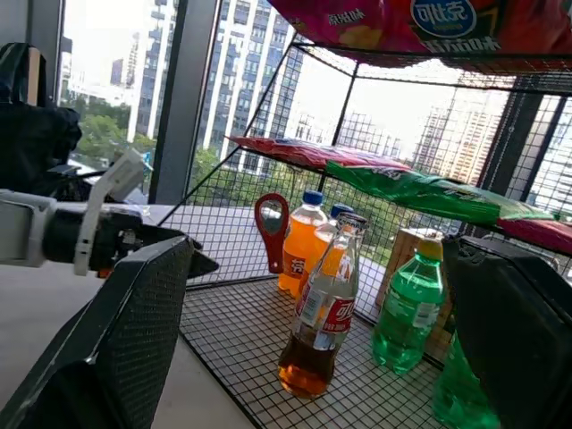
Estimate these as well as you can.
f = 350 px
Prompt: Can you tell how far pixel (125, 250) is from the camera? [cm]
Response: about 30.9cm

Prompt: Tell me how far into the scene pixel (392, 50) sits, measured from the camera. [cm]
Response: about 34.5cm

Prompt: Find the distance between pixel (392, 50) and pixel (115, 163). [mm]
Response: about 284mm

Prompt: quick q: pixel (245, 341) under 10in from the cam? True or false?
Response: false

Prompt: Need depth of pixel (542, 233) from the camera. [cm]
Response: about 21.0cm

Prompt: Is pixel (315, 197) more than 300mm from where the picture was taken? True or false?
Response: true

